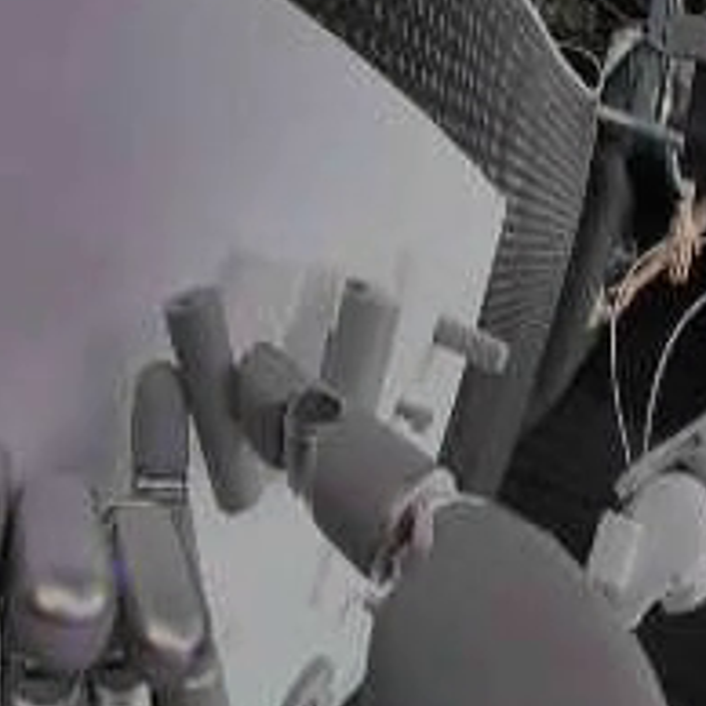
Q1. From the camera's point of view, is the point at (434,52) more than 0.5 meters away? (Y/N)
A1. N

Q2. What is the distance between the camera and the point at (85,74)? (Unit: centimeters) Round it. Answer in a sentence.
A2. The point at (85,74) is at a depth of 10 centimeters.

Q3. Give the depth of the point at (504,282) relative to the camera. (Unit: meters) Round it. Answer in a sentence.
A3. Measured from the camera, the point at (504,282) is 0.43 meters away.

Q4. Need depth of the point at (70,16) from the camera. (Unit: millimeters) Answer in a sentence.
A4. In this image, the depth of the point at (70,16) is roughly 93 millimeters.

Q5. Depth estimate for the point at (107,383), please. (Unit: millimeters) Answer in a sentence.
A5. The estimated depth of the point at (107,383) from the camera is 123 millimeters.

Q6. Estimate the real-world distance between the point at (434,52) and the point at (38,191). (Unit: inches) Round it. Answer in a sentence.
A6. The straight-line distance between the point at (434,52) and the point at (38,191) is 8 inches.

